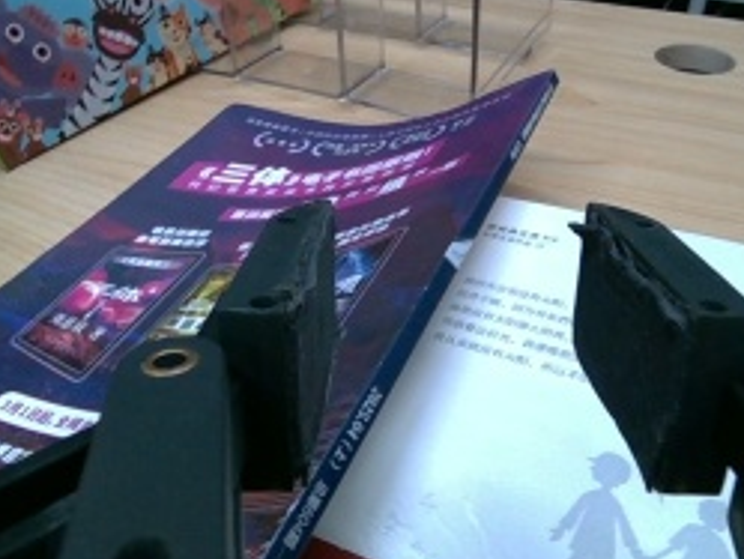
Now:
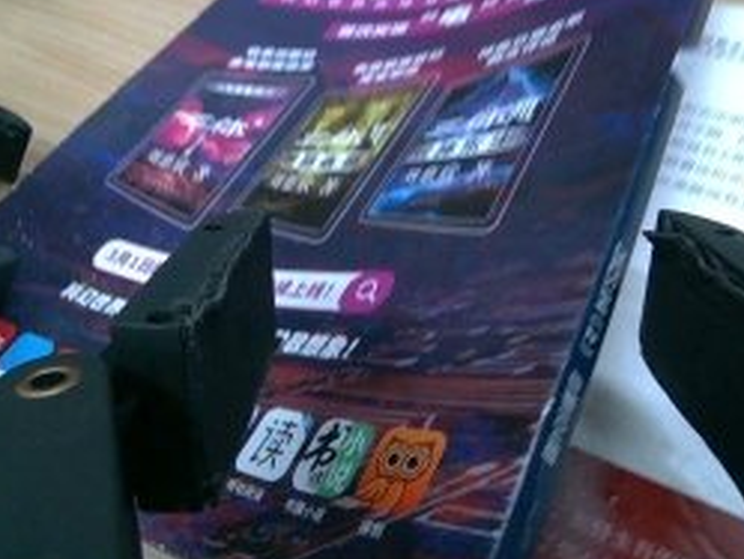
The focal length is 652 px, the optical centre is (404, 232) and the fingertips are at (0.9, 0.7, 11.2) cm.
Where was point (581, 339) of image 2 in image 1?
[330, 457]
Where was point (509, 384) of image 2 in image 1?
[269, 495]
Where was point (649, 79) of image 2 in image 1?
[430, 263]
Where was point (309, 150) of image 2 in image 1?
[189, 315]
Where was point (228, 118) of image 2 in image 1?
[127, 286]
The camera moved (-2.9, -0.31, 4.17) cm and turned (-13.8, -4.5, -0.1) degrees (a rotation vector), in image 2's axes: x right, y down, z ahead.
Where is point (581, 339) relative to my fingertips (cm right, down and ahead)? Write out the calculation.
Match in image 1: (330, 457)
Lens distortion: small
With the camera's turn undone = (330, 457) rotated by (13.8, 4.5, 0.1) degrees = (384, 291)
Shift in x = 384 - 581 = -197 px
Pixels from centre = 384 - 404 = -20 px
Depth = (focal length · move right - pixels from centre · move ahead) / shift = (652 · (-2.9) - (-20) · 4.17) / (-197) = (-1890.8 - (-83.4)) / (-197) = -1807.4 / (-197) = 9.2 cm
Right of the camera = (x - centre x) · depth / focal length = (581 - 404) · 9.2 / 652 = 2.5 cm
Down from the camera = (y - centre y) · depth / focal length = (339 - 232) · 9.2 / 652 = 1.5 cm
Offset = (right, down, depth) - fingertips = (2.5, 1.5, 9.2) - (0.9, 0.7, 11.2) = (1.6, 0.8, -2.0) cm
Would closing now pinch that exact spot? yes
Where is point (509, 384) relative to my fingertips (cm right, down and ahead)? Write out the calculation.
Match in image 1: (269, 495)
Lens distortion: small
With the camera's turn undone = (269, 495) rotated by (13.8, 4.5, 0.1) degrees = (328, 323)
Shift in x = 328 - 509 = -181 px
Pixels from centre = 328 - 404 = -76 px
Depth = (focal length · move right - pixels from centre · move ahead) / shift = (652 · (-2.9) - (-76) · 4.17) / (-181) = (-1890.8 - (-316.92)) / (-181) = -1573.88 / (-181) = 8.7 cm
Right of the camera = (x - centre x) · depth / focal length = (509 - 404) · 8.7 / 652 = 1.4 cm
Down from the camera = (y - centre y) · depth / focal length = (384 - 232) · 8.7 / 652 = 2.0 cm
Offset = (right, down, depth) - fingertips = (1.4, 2.0, 8.7) - (0.9, 0.7, 11.2) = (0.5, 1.3, -2.5) cm
Would closing now pinch that exact spot? maybe
